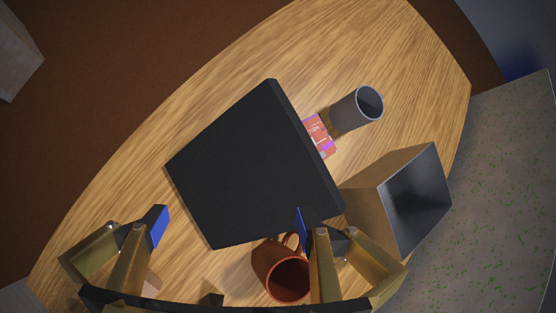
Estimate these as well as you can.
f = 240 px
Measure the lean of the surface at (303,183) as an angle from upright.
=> about 41 degrees
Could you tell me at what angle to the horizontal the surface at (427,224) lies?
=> about 90 degrees
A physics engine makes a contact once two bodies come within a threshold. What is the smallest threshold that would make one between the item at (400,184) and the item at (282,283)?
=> about 11cm
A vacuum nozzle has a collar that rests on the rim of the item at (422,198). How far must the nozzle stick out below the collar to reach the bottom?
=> about 13cm
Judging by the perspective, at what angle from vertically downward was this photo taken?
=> about 19 degrees
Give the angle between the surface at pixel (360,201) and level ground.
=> about 90 degrees
